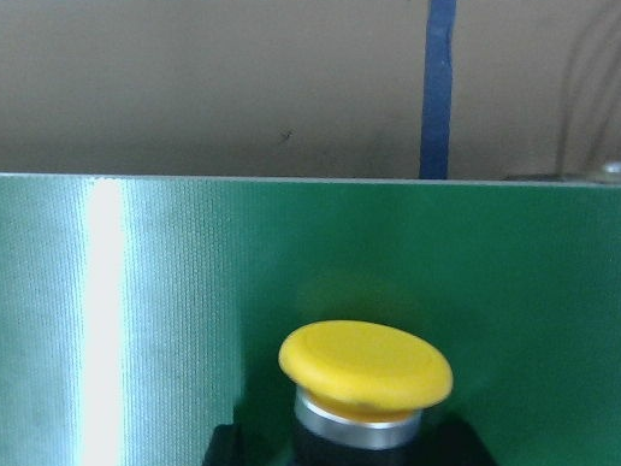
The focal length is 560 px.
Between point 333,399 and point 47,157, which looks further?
point 47,157

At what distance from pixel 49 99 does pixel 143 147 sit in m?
0.042

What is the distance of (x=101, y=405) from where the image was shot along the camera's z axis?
15.6 centimetres

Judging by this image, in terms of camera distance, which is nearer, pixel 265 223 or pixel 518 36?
pixel 265 223

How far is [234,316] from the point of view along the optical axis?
0.152 meters

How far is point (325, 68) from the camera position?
21.2 centimetres

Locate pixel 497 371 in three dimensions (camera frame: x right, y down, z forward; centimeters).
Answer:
(5.0, 3.7, 14.8)

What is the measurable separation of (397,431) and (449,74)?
0.447 ft

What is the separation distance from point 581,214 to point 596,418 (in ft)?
0.178

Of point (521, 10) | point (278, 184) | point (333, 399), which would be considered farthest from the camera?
point (521, 10)

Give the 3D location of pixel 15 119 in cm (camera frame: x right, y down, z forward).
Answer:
(-11.7, -4.5, 22.1)

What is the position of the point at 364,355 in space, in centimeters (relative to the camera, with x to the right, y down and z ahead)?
(1.3, 2.9, 13.1)

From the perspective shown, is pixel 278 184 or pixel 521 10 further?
pixel 521 10

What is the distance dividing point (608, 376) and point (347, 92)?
0.129 meters

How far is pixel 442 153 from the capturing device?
211 mm

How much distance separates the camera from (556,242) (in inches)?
5.70

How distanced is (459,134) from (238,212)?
101 mm

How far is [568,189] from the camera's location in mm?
143

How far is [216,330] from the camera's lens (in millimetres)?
153

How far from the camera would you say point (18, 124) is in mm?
221

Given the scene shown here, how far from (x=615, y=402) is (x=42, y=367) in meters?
0.157

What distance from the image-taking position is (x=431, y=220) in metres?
0.146

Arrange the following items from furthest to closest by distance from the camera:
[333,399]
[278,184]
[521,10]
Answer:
[521,10]
[278,184]
[333,399]
